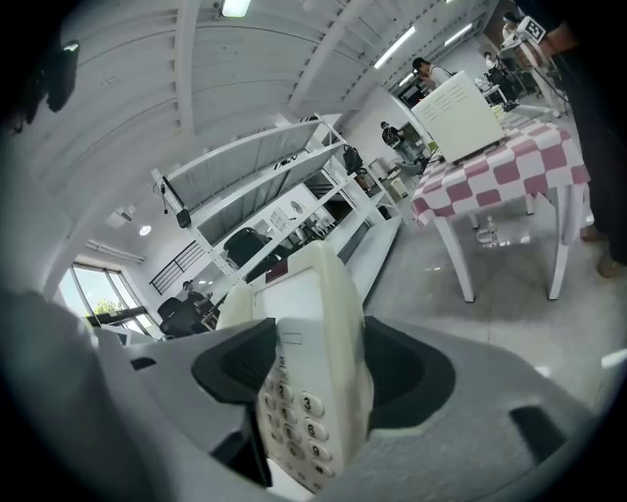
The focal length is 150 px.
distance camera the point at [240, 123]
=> 5.5 feet
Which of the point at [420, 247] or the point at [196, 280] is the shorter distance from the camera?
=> The point at [420, 247]
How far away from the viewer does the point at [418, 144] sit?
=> 11.3 feet
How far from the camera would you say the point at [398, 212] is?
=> 6.4 feet
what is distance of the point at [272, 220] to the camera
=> 20.3 feet
